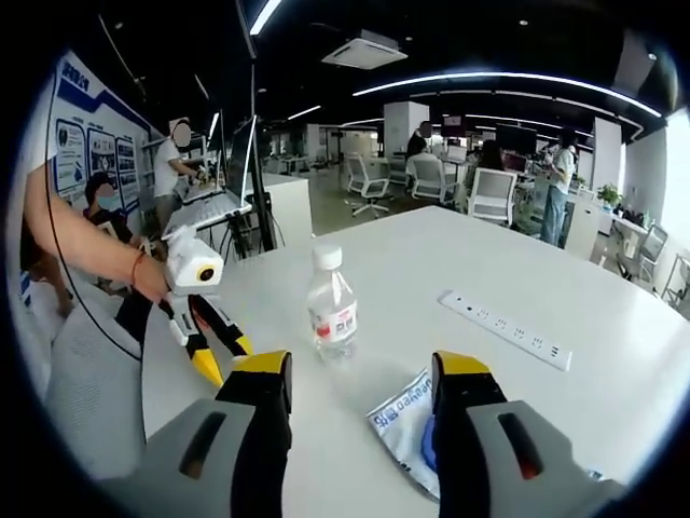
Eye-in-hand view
How far are the point at (397, 85) and the point at (472, 269) from each other, in metres? Leave out the unit.
Answer:
5.61
What's the difference between how far the point at (389, 85) is and how far the point at (288, 192) is from the camera, in metres? Leave out the unit.
Answer:
2.08
What's the distance to the point at (380, 234) from the camera position, in metres? Leave out the unit.
Answer:
0.75
what is distance between the point at (349, 189) and the point at (389, 85)
Answer in metres. Leave out the unit.
Answer:
2.92
Find the distance between the point at (428, 79) and the camera. Answer in metres. Leave out the unit.
Answer:
3.48
Is it the case that the point at (349, 189) lies farther from the camera than the point at (472, 269)? Answer yes or no.
Answer:
yes
Estimate the distance between the camera and the point at (397, 85). Answer in metres. Leave out the unit.
Answer:
4.38
